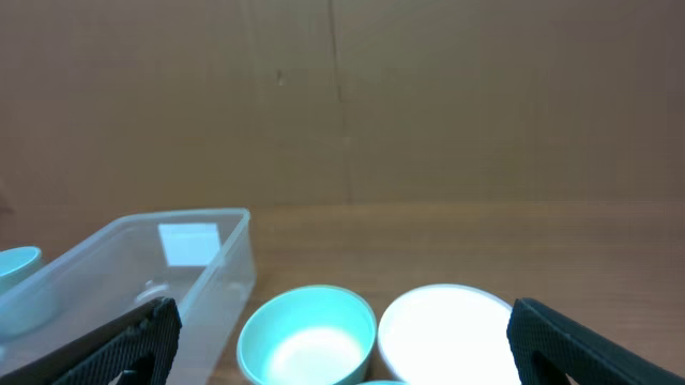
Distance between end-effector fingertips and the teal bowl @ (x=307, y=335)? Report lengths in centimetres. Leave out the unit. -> 29.0
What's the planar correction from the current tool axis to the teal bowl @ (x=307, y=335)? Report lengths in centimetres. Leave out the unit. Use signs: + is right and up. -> -3.4, -21.4
